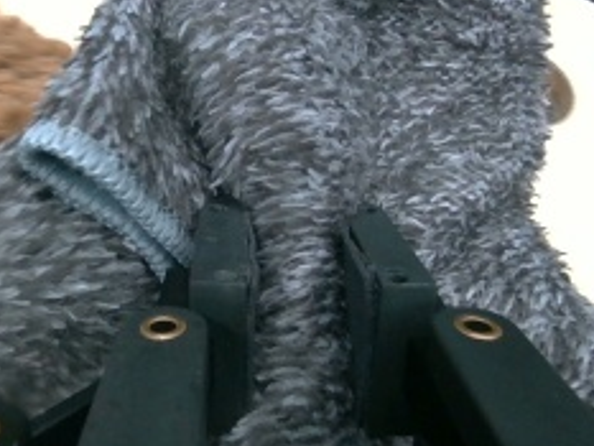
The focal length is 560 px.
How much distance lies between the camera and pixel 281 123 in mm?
94

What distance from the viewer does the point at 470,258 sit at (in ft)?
0.35

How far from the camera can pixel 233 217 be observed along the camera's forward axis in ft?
0.30

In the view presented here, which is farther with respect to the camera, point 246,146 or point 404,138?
point 404,138

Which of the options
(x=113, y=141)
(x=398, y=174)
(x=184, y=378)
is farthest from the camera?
(x=398, y=174)

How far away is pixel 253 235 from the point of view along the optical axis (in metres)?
0.09

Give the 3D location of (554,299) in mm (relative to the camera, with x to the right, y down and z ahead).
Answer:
(44, 13, 101)

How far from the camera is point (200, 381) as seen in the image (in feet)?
0.20

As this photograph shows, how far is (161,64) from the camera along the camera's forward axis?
0.09 metres

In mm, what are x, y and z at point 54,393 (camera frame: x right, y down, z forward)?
(-38, 27, 85)

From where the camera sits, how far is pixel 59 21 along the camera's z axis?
10.23 inches

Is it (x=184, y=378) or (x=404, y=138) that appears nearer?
(x=184, y=378)

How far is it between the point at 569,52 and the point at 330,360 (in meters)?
0.30

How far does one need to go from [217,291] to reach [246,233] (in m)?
0.01

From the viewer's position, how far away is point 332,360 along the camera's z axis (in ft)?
0.29

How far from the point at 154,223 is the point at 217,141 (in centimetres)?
1.8

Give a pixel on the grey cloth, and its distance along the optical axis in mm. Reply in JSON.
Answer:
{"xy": [337, 62], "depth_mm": 110}

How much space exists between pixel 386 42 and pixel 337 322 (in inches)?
2.63
